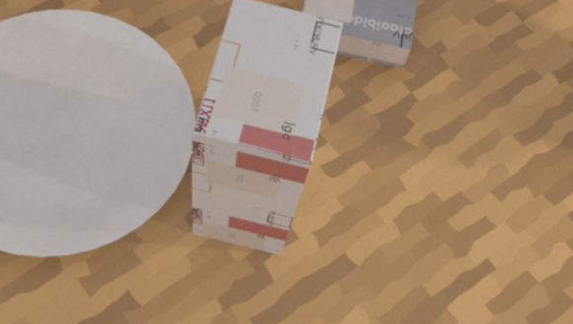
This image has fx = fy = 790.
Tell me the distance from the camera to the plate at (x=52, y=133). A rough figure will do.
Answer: 572 millimeters
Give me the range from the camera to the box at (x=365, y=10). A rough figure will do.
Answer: 614 millimeters
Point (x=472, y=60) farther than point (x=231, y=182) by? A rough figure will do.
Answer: 185 millimeters
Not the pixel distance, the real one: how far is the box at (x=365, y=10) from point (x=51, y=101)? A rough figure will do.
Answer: 248 millimeters
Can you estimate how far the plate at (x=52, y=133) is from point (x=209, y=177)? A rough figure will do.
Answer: 172 millimeters
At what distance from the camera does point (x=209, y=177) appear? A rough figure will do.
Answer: 457 millimeters
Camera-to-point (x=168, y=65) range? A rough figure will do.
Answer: 586 millimeters
